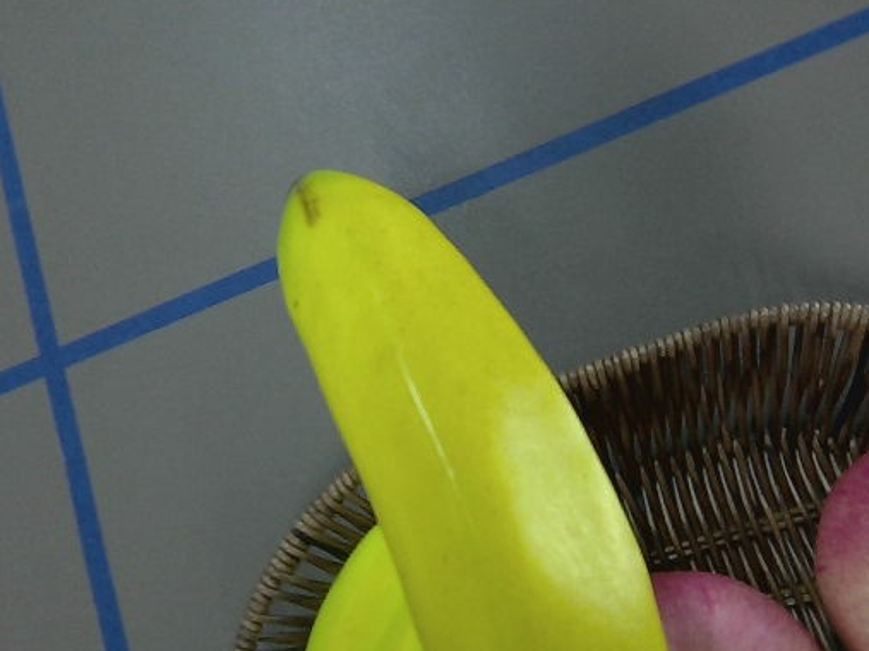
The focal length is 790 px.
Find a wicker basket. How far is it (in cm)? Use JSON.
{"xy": [724, 424], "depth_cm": 27.5}
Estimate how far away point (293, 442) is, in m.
0.325
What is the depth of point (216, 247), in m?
0.347
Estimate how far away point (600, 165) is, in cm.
32.5
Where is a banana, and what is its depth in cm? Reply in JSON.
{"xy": [506, 530], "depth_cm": 13.2}
